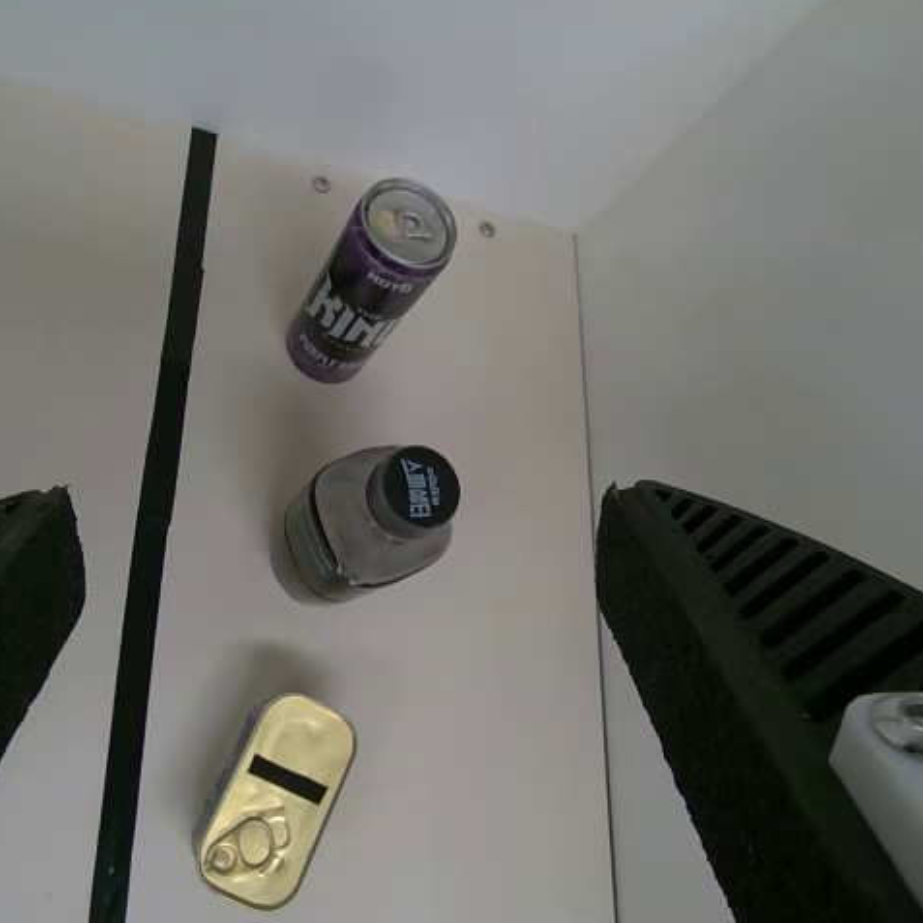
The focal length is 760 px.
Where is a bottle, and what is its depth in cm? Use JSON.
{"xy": [368, 525], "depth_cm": 34.9}
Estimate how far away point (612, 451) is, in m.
0.566
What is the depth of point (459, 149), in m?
0.566
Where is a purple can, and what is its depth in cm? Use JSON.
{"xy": [399, 237], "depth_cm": 39.5}
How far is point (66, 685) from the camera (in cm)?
40.8
